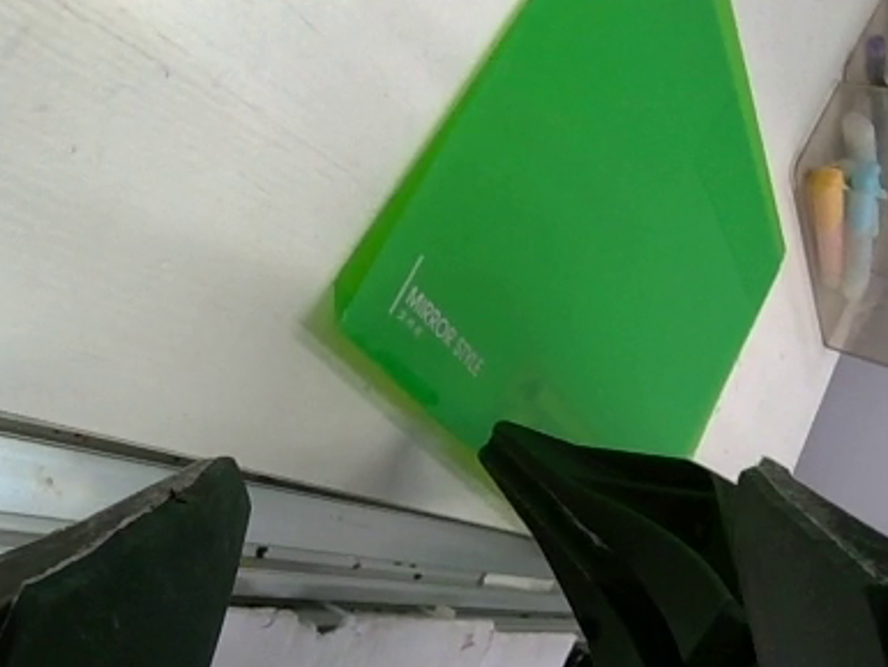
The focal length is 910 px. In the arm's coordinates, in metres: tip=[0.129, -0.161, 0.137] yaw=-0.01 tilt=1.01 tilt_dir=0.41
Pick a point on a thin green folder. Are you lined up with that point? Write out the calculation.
Thin green folder: at (563, 275)
Where the gripper would land, going straight down: (64, 301)
Gap right in the image ≈ 0.198 m
Gap up in the image ≈ -0.062 m (measured in the arm's xy plane; from this camera angle, the point appears above the landing spot)
Image right, in the arm's axes = (cos(yaw), sin(yaw)) = (cos(-0.01), sin(-0.01)) = (1.000, -0.010)
Image up, in the arm's axes = (-sin(yaw), cos(yaw)) = (0.010, 1.000)
Move = gap right · image right + gap up · image up = 0.198 · (1.000, -0.010) + (-0.062) · (0.010, 1.000) = (0.197, -0.064) m
New position = tip + move = (0.129, -0.161) + (0.197, -0.064) = (0.326, -0.225) m
Length of the move = √(0.197² + (-0.064)²) = 0.207 m
Lined up (within 0.02 m)? 0.207 ≥ 0.02, so no
